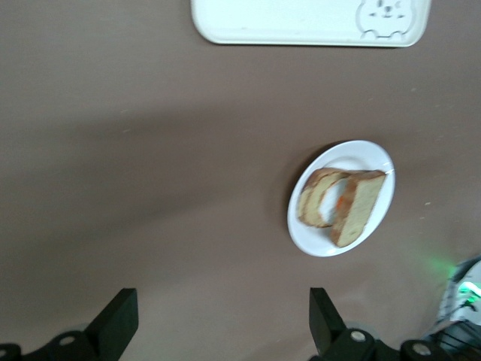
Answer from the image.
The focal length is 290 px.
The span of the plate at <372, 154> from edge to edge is 8.9 inches.
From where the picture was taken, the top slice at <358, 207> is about 18.9 inches away.
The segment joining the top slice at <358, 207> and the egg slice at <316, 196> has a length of 2.9 inches.
